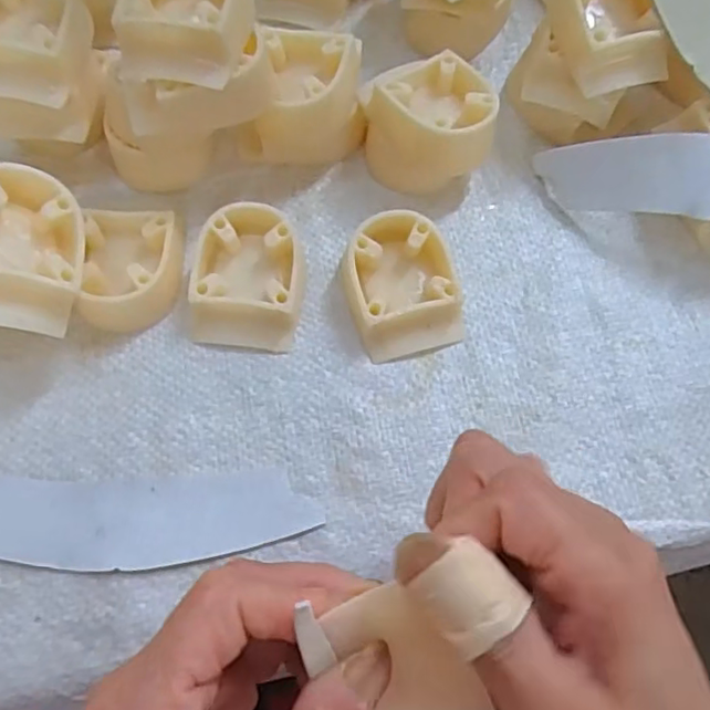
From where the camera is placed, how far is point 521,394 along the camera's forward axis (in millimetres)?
286

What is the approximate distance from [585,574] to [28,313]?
0.21 m

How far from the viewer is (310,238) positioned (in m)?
0.31

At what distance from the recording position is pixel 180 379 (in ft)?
0.93

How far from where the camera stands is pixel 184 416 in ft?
0.91

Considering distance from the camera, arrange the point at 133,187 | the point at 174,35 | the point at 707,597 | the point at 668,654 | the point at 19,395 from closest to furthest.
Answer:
1. the point at 668,654
2. the point at 174,35
3. the point at 19,395
4. the point at 133,187
5. the point at 707,597

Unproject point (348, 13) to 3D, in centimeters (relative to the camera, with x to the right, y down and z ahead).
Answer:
(-0.3, -18.5, 35.6)

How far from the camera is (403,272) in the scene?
297 mm

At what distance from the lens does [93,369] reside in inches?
11.15

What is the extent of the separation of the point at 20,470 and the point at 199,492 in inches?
2.89

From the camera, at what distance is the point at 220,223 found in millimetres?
286

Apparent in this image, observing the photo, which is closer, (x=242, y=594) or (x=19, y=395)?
(x=242, y=594)

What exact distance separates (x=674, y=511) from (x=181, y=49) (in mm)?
271

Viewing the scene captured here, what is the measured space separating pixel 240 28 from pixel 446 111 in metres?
0.10

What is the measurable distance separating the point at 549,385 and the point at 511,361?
1.9 centimetres

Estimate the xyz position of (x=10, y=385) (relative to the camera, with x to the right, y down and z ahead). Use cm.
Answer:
(-14.7, 1.3, 28.0)

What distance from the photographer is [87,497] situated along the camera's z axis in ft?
0.86

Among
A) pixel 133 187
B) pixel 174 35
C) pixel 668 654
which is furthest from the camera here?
pixel 133 187

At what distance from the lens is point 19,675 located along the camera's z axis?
0.24 m

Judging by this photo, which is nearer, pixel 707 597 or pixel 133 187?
pixel 133 187

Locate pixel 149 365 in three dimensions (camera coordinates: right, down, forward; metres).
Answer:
(-0.089, 0.005, 0.285)

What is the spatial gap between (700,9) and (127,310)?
281 mm
